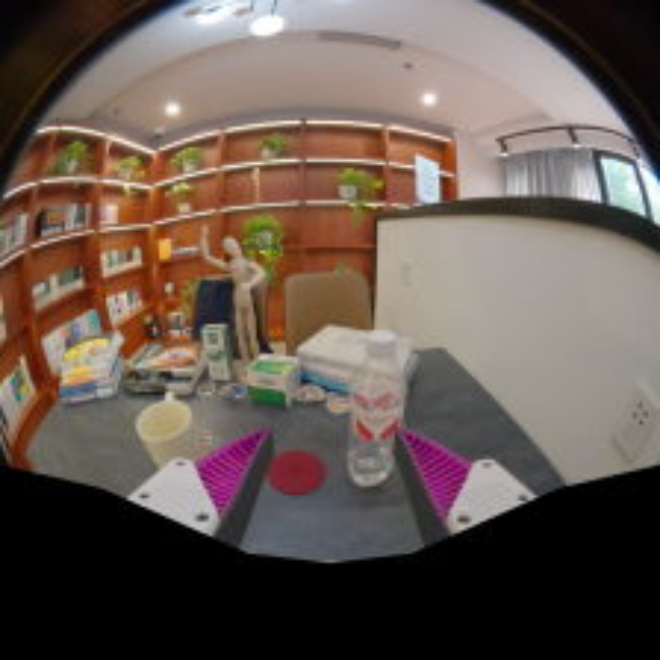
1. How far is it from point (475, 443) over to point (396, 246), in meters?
0.904m.
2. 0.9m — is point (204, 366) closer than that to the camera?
Yes.
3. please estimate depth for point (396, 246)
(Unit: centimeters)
107.2cm.
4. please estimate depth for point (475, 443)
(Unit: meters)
0.370m.
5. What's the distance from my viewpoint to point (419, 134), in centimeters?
194.6cm.
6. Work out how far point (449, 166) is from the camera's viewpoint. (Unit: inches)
82.3in.
